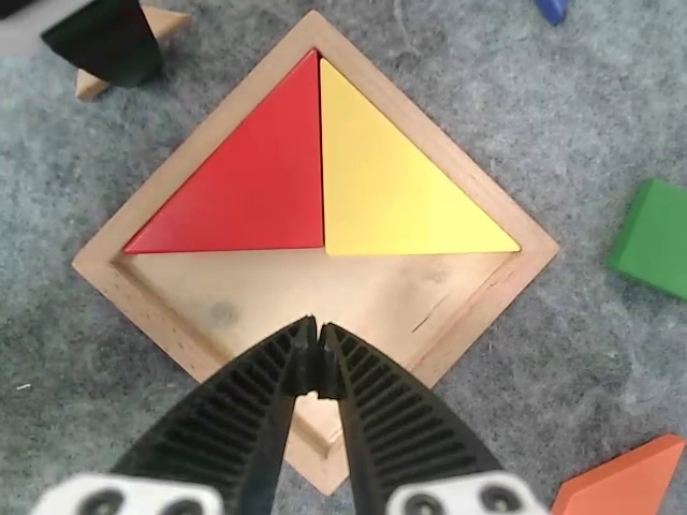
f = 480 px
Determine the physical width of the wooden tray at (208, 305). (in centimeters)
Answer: 12.1
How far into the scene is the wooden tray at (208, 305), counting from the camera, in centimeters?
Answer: 17.5
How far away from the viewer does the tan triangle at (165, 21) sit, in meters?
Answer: 0.166
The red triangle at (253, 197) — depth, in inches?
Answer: 6.6
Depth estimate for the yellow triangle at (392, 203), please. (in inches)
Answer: 6.7
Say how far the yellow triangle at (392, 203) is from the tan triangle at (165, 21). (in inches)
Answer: 3.9
